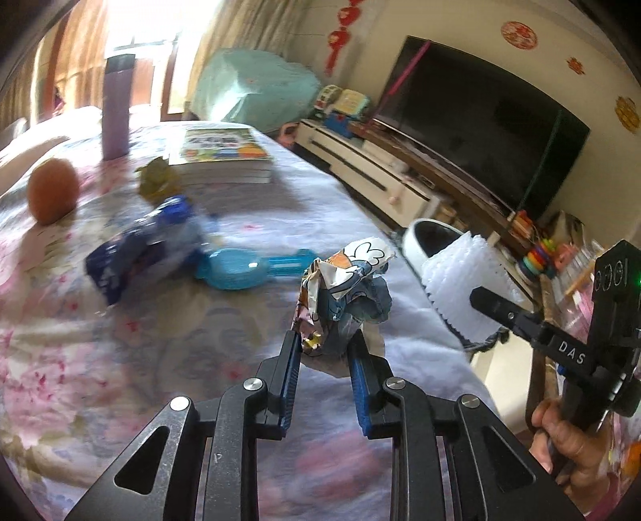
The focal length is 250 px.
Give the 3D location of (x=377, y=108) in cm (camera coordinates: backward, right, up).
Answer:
(-131.1, 34.1, 107.2)

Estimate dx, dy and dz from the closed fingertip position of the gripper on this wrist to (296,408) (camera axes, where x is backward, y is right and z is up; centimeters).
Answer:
(-2.2, -1.8, -5.5)

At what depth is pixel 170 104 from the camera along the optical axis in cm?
172.4

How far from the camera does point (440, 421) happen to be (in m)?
0.06

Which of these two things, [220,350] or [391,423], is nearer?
[391,423]

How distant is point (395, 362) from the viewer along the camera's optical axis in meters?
0.20

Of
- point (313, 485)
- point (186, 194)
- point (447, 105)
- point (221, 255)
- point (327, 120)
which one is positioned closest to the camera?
point (313, 485)

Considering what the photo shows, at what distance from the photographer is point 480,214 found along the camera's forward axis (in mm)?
1035

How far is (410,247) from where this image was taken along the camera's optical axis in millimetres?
304

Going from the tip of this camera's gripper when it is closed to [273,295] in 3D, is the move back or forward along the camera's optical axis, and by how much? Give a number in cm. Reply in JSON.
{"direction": "forward", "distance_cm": 7.8}

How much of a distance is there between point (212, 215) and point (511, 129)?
1.44 meters

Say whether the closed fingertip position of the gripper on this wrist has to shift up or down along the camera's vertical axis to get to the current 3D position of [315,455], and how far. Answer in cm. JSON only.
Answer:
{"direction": "down", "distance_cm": 8.2}

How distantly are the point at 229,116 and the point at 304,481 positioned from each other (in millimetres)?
1949

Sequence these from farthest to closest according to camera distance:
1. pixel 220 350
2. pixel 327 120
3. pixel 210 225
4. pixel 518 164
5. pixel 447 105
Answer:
pixel 327 120 → pixel 447 105 → pixel 518 164 → pixel 210 225 → pixel 220 350

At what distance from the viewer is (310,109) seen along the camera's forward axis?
164.8 centimetres

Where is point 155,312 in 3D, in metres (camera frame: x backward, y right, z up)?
(-0.161, -0.131, -0.029)

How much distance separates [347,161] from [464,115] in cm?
79.7

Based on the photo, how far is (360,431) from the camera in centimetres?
15.1

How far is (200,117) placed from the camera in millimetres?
1699

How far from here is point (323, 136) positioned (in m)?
1.55

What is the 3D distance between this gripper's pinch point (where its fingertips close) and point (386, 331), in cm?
10.5

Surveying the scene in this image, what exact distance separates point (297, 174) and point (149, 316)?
0.31 metres

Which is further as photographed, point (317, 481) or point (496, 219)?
point (496, 219)

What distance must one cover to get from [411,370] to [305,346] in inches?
5.21

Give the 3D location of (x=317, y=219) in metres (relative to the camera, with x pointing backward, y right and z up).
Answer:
(-0.308, -0.007, 0.070)

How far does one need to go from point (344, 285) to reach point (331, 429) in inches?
4.39
